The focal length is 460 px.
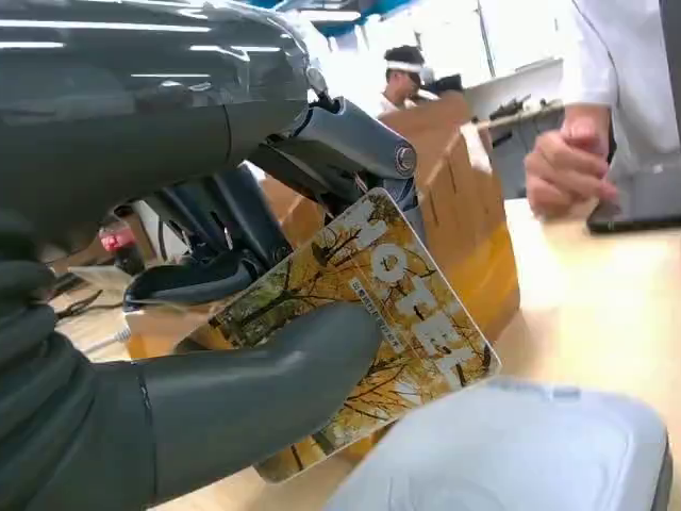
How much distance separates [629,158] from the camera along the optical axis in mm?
682

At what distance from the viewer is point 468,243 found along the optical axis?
0.248 meters

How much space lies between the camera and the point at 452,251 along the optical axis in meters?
0.233

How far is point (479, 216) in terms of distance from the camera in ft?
0.846

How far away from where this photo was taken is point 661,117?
603 millimetres

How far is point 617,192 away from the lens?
463 mm

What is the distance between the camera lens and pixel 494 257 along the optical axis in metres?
0.275

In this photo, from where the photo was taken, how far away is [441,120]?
11.24 inches
